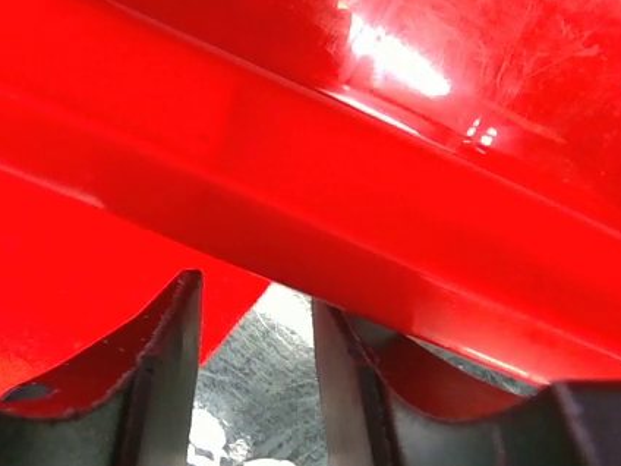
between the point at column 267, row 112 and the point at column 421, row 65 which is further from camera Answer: the point at column 421, row 65
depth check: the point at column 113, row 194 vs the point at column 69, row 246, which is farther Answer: the point at column 69, row 246
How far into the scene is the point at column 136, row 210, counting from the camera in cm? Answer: 9.4cm
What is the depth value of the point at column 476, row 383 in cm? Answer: 8.4cm
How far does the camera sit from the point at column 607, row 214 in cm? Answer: 17.7cm
